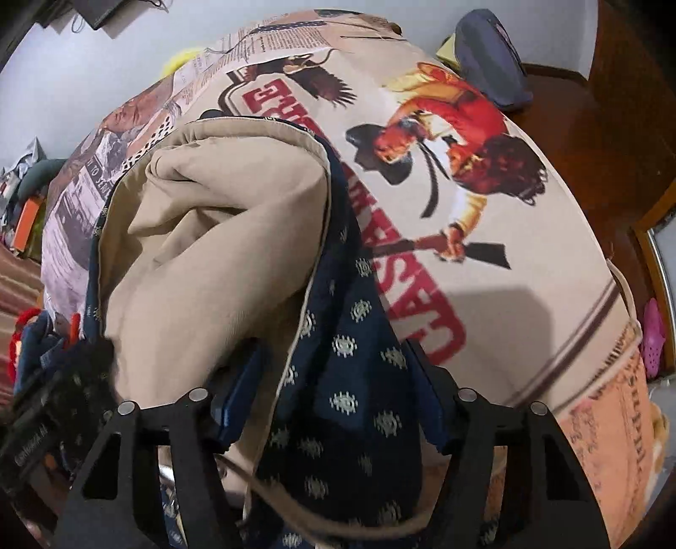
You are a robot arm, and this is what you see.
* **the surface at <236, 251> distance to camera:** 9 cm.
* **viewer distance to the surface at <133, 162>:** 26 cm.
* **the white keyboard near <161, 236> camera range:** Not in frame.
